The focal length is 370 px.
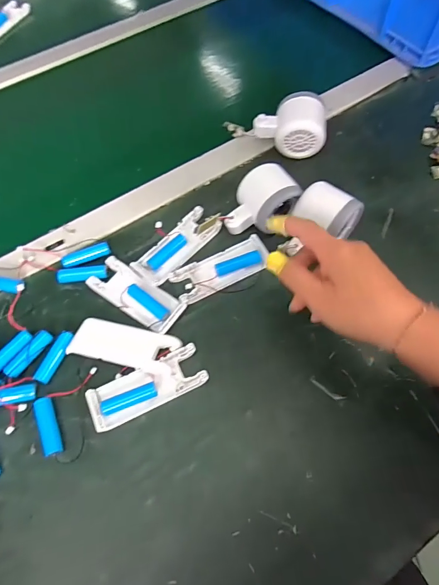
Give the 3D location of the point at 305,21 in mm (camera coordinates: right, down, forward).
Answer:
(155, -491, 676)

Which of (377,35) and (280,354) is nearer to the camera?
(280,354)

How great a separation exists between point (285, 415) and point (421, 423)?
0.383ft

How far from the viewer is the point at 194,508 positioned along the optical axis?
304mm

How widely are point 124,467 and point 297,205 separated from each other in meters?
0.296

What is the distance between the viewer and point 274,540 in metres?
0.290

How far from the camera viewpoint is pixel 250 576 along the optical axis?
28.1cm

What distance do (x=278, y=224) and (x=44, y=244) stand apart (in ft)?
0.870

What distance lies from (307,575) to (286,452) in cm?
8.6

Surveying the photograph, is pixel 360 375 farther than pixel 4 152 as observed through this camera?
No

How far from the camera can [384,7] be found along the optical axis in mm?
523

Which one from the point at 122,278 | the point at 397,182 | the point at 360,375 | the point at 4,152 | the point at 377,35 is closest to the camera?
the point at 360,375

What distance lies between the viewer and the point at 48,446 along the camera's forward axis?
1.048 ft

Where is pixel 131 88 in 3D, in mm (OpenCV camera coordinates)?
(-182, -419, 767)

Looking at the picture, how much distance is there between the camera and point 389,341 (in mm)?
263

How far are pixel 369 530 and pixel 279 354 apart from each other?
0.504 feet

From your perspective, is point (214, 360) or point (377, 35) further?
point (377, 35)

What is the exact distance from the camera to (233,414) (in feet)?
1.097

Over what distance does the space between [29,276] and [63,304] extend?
54 mm

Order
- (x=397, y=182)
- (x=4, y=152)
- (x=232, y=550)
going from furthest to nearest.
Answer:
(x=4, y=152) → (x=397, y=182) → (x=232, y=550)

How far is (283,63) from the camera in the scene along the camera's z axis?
74.1 cm

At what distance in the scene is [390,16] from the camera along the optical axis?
1.718 ft

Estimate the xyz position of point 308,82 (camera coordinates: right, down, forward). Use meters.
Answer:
(0.177, -0.415, 0.736)
